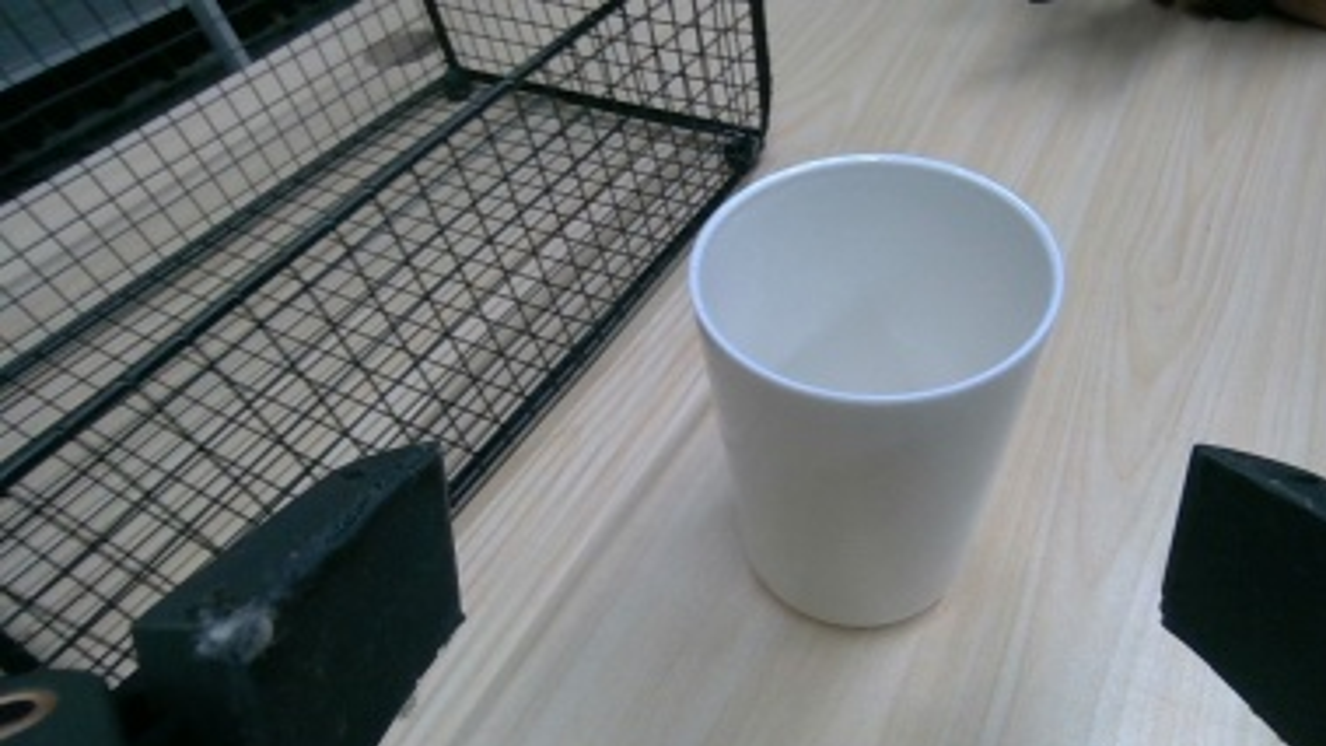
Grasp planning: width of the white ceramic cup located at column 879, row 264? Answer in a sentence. The white ceramic cup located at column 879, row 264 has a width of 6.3 centimeters.
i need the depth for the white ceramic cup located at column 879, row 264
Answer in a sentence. The camera sees the white ceramic cup located at column 879, row 264 at a depth of 18.8 centimeters.
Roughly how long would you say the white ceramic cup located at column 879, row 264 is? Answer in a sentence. Measured along its longest side, the white ceramic cup located at column 879, row 264 is about 11.0 centimeters.
